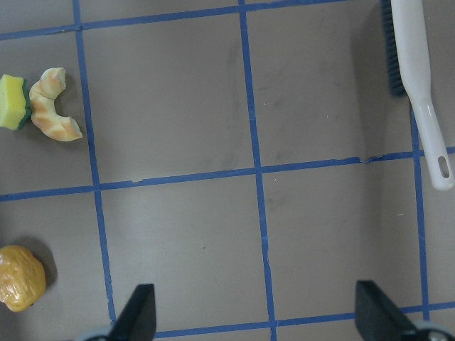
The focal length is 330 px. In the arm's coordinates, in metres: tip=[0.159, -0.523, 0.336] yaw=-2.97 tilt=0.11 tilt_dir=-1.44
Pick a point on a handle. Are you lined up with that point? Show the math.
Handle: pixel (439, 168)
Where the gripper would land: (238, 211)
Gap right in the image ≈ 0.254 m
Gap up in the image ≈ 0.058 m
Image right, in the arm's axes = (cos(yaw), sin(yaw)) = (cos(-2.97), sin(-2.97)) = (-0.985, -0.171)
Image up, in the arm's axes = (-sin(yaw), cos(yaw)) = (0.171, -0.985)
Move = gap right × image right + gap up × image up = 0.254 × (-0.985, -0.171) + 0.058 × (0.171, -0.985) = (-0.240, -0.101) m
Target = tip + move = (0.159, -0.523) + (-0.240, -0.101) = (-0.081, -0.624) m
Distance to move = √((-0.240)² + (-0.101)²) = 0.260 m
Lined up (within 0.02 m)? 0.260 ≥ 0.02, so no
